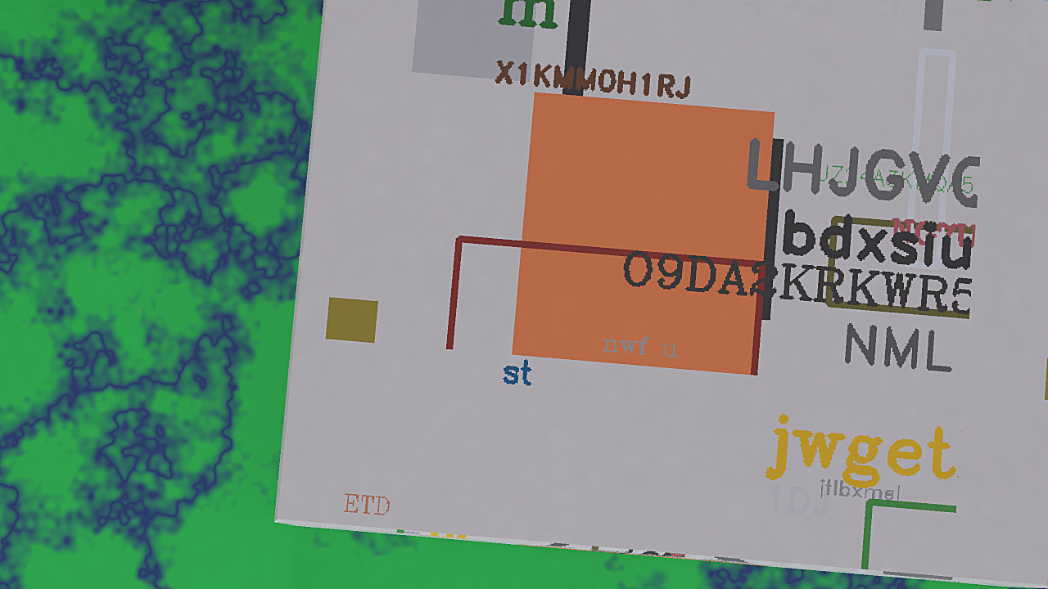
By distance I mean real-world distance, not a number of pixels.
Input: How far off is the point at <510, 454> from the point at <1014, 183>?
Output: 14.4 cm
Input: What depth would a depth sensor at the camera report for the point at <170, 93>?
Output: 71.7 cm
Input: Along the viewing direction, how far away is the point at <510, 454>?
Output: 64.8 cm
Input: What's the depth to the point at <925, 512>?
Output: 64.7 cm
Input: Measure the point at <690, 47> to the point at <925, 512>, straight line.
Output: 13.1 cm
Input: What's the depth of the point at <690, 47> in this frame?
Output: 65.9 cm
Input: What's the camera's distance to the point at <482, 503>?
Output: 64.7 cm
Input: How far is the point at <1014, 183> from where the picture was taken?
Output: 65.5 cm
